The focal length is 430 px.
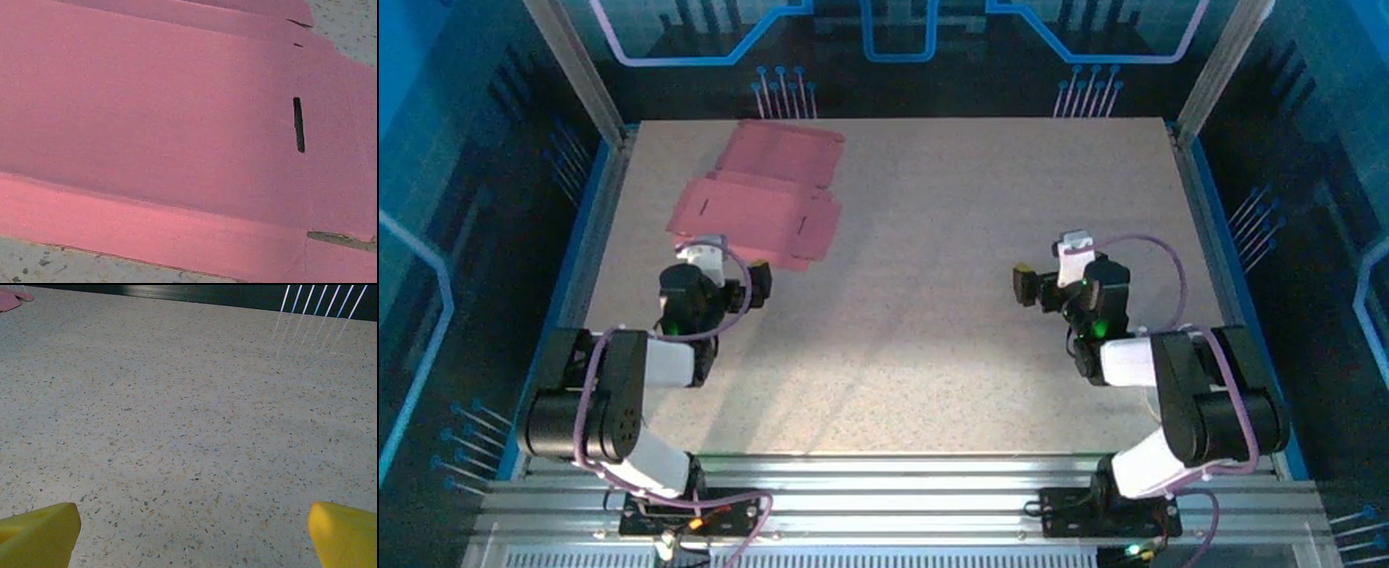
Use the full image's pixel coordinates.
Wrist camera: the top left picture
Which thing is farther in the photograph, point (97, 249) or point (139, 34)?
point (139, 34)

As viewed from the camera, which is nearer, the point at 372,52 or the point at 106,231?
the point at 106,231

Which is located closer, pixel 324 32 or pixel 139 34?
pixel 139 34

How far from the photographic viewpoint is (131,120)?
223 mm

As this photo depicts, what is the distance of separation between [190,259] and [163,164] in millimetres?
51

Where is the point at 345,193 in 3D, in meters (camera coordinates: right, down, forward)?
(0.076, 0.026, 0.219)

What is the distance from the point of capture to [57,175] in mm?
192

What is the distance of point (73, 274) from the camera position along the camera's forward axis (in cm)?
16.3

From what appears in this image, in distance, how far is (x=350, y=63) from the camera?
0.295 m

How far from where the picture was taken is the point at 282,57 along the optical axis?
0.279 meters

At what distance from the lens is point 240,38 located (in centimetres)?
28.3

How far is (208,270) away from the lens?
17.6 cm

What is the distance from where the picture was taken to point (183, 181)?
20.4cm

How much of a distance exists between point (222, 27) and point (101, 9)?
7.9cm

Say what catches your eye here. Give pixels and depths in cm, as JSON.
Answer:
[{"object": "sheet", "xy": [114, 114], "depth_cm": 22.4}]

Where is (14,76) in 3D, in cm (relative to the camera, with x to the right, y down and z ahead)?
(-9.5, -3.6, 22.6)

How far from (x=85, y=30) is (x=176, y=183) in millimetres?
118
